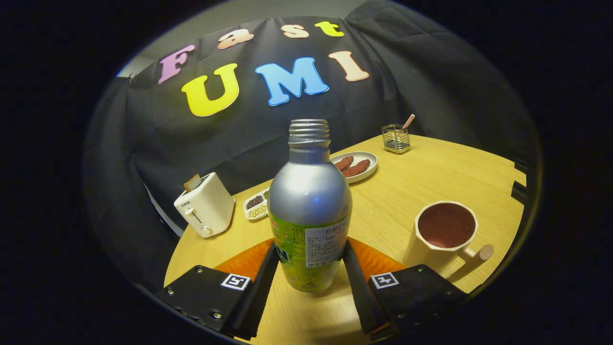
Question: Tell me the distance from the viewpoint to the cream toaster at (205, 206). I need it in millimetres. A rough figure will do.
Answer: 348

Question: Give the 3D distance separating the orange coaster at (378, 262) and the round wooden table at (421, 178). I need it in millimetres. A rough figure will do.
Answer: 345

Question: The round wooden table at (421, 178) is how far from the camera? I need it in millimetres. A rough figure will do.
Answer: 332

